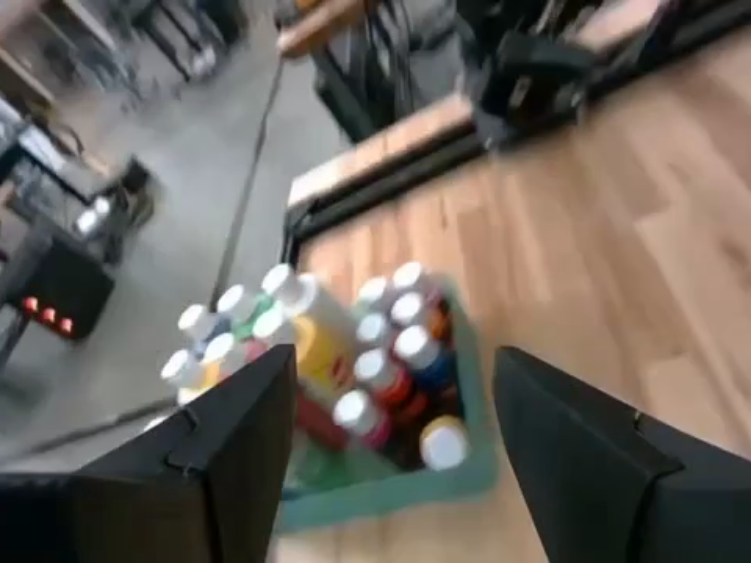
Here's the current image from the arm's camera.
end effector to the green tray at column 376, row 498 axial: 0.23 metres
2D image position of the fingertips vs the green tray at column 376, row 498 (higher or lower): higher
